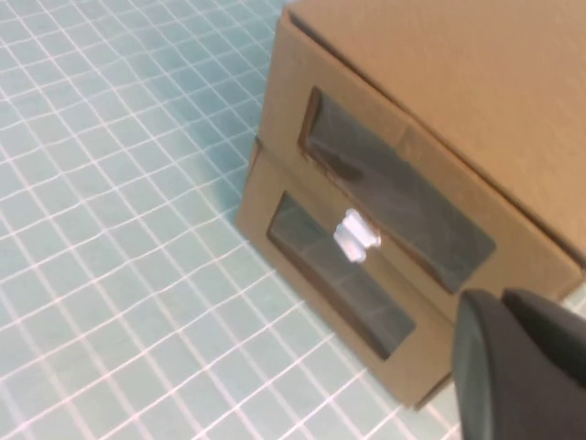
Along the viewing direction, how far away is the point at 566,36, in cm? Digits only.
46

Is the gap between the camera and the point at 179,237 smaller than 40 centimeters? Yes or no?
No.

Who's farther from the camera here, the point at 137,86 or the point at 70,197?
point at 137,86

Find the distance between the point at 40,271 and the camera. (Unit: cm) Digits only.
58

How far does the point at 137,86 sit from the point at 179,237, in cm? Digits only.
26

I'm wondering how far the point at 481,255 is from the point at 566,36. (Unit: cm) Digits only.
21

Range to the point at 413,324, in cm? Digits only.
50

